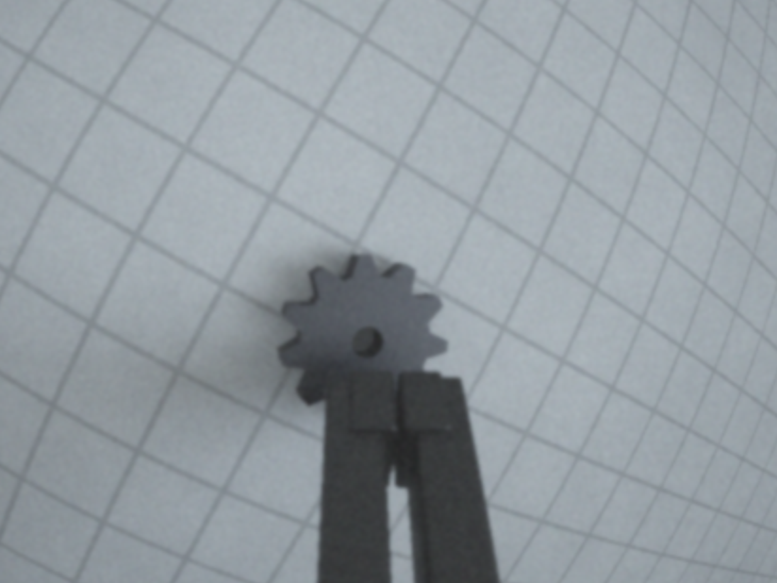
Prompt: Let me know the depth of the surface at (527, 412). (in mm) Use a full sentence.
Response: From the viewpoint of this photo, the surface at (527, 412) is 131 millimetres away.

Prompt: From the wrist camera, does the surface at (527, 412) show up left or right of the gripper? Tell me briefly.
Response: The surface at (527, 412) is positioned to the gripper's right.

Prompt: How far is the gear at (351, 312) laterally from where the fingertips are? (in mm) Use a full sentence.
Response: I need to move sideways to line up with the gear at (351, 312), and the move is 8 millimetres left.

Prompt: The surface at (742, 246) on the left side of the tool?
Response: Nope

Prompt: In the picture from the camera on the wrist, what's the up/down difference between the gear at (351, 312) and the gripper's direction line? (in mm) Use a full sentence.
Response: Looking through the wrist camera, the vertical separation between the gripper's forward line and the gear at (351, 312) is 10 millimetres up.

